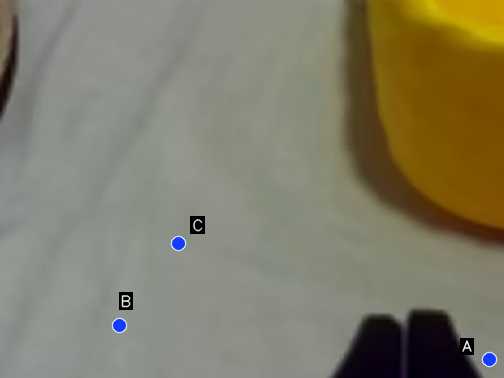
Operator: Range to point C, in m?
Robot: 0.313
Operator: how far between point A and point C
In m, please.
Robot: 0.121
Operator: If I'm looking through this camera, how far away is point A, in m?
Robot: 0.285
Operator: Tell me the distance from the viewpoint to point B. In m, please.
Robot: 0.290
